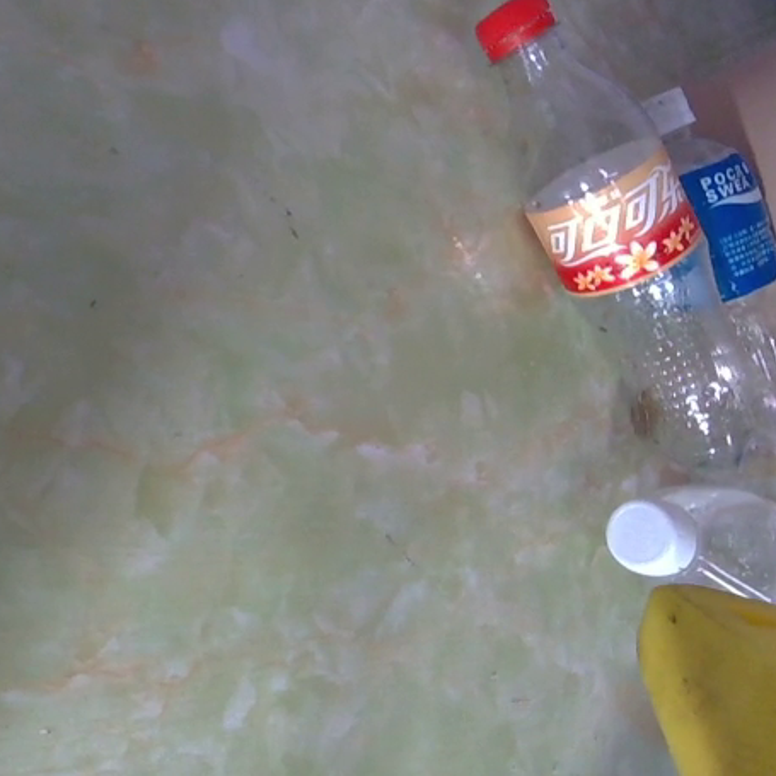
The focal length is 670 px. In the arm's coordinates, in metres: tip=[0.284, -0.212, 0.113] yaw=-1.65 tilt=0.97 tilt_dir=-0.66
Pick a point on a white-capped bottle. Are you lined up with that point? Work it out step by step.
White-capped bottle: at (732, 541)
Where the gripper would land if lowered vertically: (70, 555)
Gap right in the image ≈ 0.273 m
Gap up in the image ≈ 0.005 m
Image right, in the arm's axes = (cos(yaw), sin(yaw)) = (cos(-1.65), sin(-1.65)) = (-0.079, -0.997)
Image up, in the arm's axes = (-sin(yaw), cos(yaw)) = (0.997, -0.079)
Move = gap right × image right + gap up × image up = 0.273 × (-0.079, -0.997) + 0.005 × (0.997, -0.079) = (-0.017, -0.273) m
Goal = tip + move = (0.284, -0.212) + (-0.017, -0.273) = (0.267, -0.485) m
Length of the move = √((-0.017)² + (-0.273)²) = 0.274 m
Lined up (within 0.02 m)? 0.274 ≥ 0.02, so no
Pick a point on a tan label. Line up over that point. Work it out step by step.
Tan label: at (611, 239)
Where the gripper would land if lowered vertically: (70, 555)
Gap right in the image ≈ 0.201 m
Gap up in the image ≈ 0.128 m
Image right, in the arm's axes = (cos(yaw), sin(yaw)) = (cos(-1.65), sin(-1.65)) = (-0.079, -0.997)
Image up, in the arm's axes = (-sin(yaw), cos(yaw)) = (0.997, -0.079)
Move = gap right × image right + gap up × image up = 0.201 × (-0.079, -0.997) + 0.128 × (0.997, -0.079) = (0.112, -0.211) m
Goal = tip + move = (0.284, -0.212) + (0.112, -0.211) = (0.396, -0.423) m
Length of the move = √(0.112² + (-0.211)²) = 0.239 m
Already lined up (within 0.02 m)? 0.239 ≥ 0.02, so no
